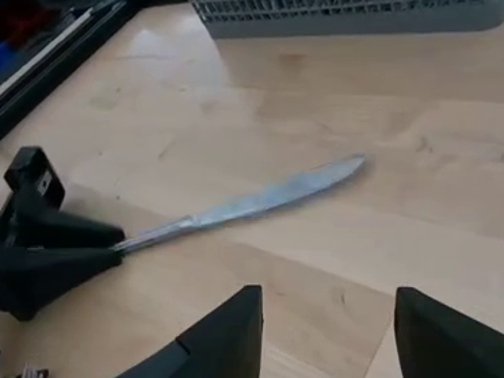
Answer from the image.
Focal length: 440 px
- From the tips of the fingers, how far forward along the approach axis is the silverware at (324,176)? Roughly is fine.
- 18 centimeters
